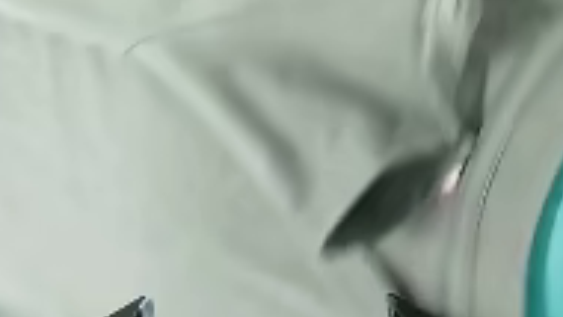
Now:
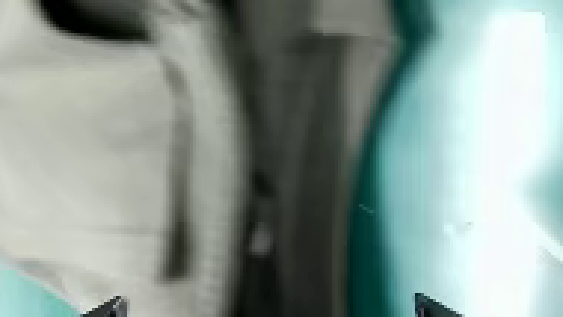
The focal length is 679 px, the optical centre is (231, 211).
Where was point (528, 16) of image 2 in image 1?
out of view
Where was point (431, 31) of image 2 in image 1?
out of view
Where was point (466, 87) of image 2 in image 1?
out of view
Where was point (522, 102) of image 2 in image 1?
out of view
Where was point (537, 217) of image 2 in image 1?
out of view
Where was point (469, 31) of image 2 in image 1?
out of view
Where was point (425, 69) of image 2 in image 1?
out of view
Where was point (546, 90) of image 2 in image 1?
out of view
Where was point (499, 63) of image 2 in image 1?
out of view
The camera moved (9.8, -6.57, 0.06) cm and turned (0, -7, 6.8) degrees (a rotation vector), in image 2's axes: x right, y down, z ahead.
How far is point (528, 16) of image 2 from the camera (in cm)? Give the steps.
In image 1: out of view, so can't triangulate
Depth ~ 19.6 cm
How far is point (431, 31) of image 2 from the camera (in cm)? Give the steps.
In image 1: out of view, so can't triangulate
Depth ~ 21.7 cm
